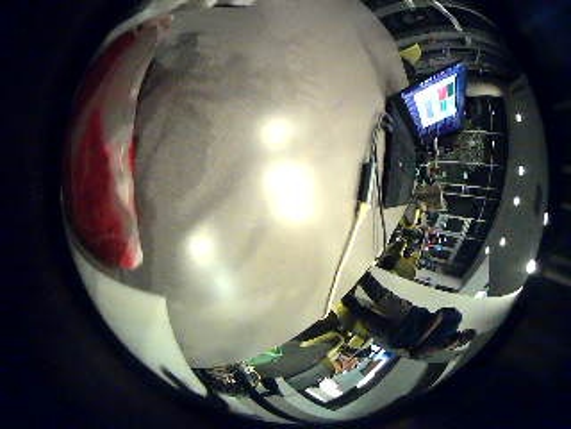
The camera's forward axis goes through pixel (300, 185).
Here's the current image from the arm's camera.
How far back from the surface at [209, 100] is the surface at [405, 168] along the optical axis?
Answer:
10.2 inches
quick check: the surface at [318, 176] or the surface at [382, 272] closer to cam?
Answer:
The surface at [318, 176]
Estimate how far the surface at [405, 168] lies from the surface at [209, 100] in the physical scene.
Answer:
17.8 inches
